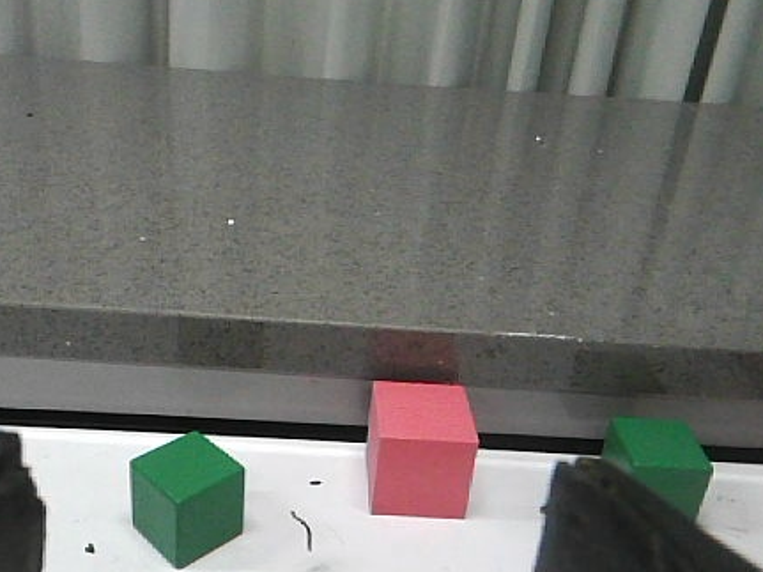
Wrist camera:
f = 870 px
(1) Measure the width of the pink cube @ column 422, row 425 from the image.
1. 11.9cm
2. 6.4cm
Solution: 2
